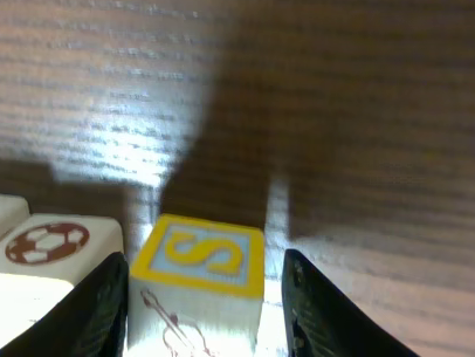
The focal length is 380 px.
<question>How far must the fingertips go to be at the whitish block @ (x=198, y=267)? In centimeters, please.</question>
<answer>1.1 cm in a straight line.</answer>
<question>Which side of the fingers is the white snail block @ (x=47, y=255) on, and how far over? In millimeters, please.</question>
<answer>From here, 38 mm to the left.</answer>
